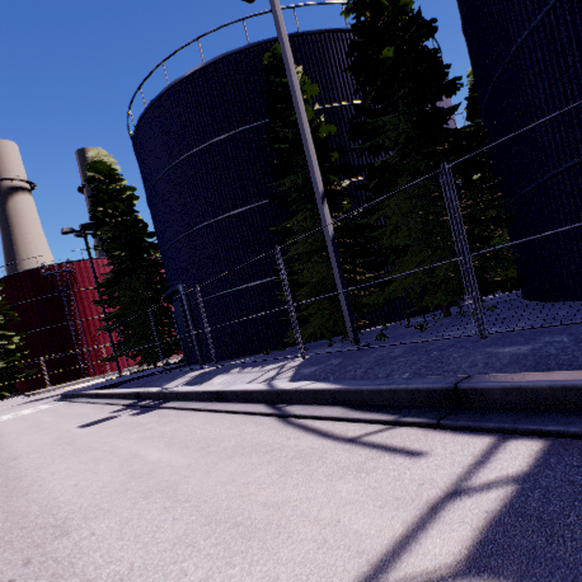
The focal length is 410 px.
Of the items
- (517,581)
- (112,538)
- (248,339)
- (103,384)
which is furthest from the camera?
(103,384)

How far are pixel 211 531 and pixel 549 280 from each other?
10320 millimetres

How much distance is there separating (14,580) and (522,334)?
22.2ft

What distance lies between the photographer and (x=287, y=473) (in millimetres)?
3314

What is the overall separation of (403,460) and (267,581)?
1406 mm

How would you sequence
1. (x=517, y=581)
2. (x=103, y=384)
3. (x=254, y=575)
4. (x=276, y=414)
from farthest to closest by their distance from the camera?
1. (x=103, y=384)
2. (x=276, y=414)
3. (x=254, y=575)
4. (x=517, y=581)

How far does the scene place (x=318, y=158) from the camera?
1385 centimetres

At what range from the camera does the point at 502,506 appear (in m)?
2.01

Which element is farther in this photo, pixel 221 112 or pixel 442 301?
pixel 221 112

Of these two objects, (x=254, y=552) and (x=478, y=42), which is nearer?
(x=254, y=552)

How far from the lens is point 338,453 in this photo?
3.47 m

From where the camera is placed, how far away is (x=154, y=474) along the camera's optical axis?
14.0 ft

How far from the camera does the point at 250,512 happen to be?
2.76m

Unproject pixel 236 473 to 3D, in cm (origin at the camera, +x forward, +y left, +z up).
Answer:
(364, 48, -167)

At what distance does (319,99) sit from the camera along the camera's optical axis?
17136mm

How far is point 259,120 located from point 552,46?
11311 mm

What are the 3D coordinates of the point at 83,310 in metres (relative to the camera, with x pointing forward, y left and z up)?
(44.44, 21.27, -2.29)

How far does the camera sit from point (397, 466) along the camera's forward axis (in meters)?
2.86

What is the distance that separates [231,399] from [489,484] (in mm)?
5536

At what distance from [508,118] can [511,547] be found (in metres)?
11.4

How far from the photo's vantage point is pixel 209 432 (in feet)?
18.3

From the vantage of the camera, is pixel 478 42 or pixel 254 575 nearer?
pixel 254 575

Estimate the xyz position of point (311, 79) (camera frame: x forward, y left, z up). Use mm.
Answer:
(17186, -953, 8454)
